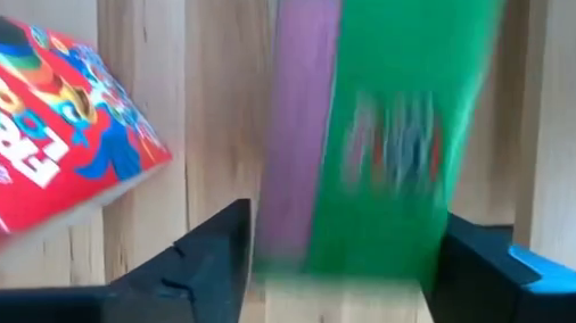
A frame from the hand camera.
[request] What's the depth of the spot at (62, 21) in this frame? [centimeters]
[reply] 18.4 cm
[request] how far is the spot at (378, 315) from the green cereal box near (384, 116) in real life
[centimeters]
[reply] 17.4 cm
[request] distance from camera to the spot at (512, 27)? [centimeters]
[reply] 19.0 cm
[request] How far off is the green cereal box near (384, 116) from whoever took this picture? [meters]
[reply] 0.072 m
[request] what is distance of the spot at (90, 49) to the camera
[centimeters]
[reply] 18.2 cm
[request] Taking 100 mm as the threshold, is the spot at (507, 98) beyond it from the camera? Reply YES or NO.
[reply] YES
